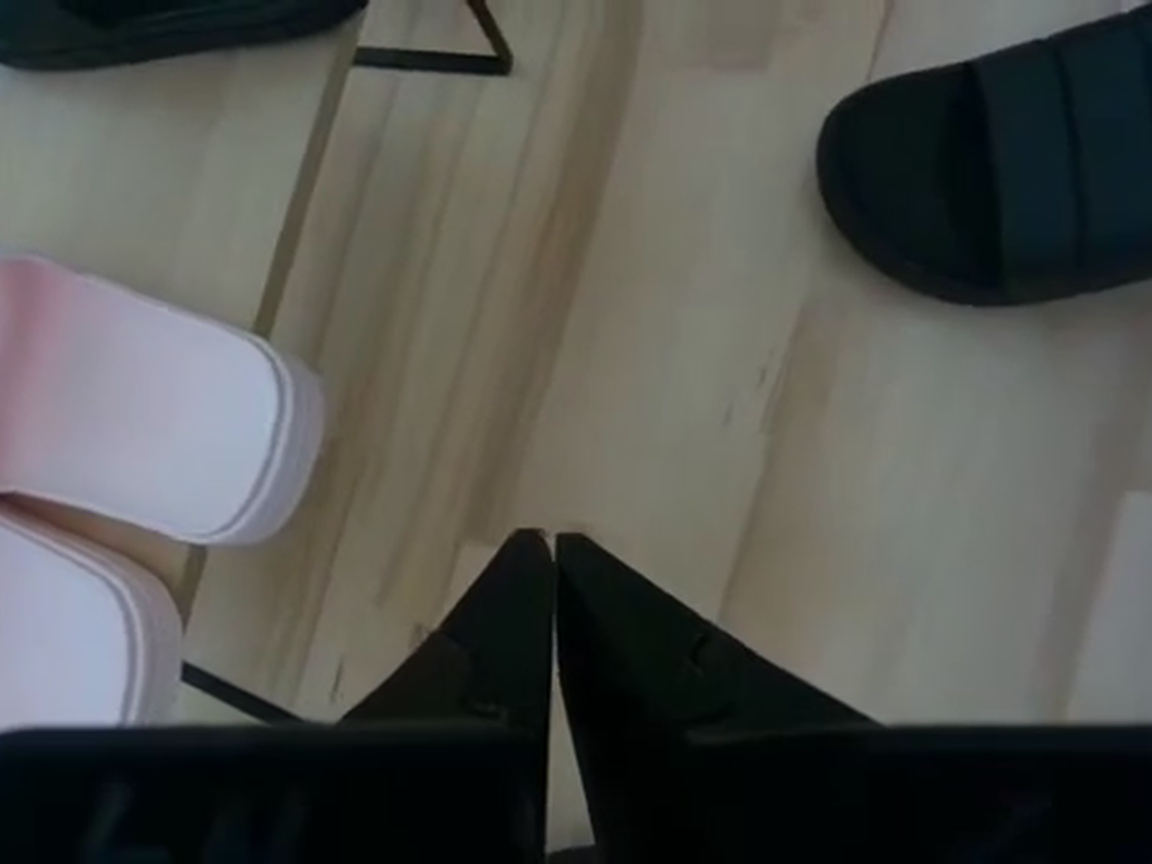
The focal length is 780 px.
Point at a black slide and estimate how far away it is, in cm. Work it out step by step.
Position in the image: (1033, 166)
Edges: (1018, 46), (1073, 294)
Apparent size = √((1073 − 1018)² + (294 − 46)²) = 254 px
Real size ≈ 10.0 cm
Depth = focal length × real size / apparent size = 780 × 10.0 / 254 = 30.7 cm
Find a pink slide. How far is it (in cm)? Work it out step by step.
Position in the image: (30, 382)
Edges: (55, 500), (101, 279)
Apparent size = √((101 − 55)² + (500 − 279)²) = 226 px
Real size ≈ 8.5 cm
Depth = focal length × real size / apparent size = 780 × 8.5 / 226 = 29.3 cm
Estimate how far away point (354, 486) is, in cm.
44.2
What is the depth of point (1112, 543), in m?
0.32
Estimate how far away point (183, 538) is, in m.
0.26
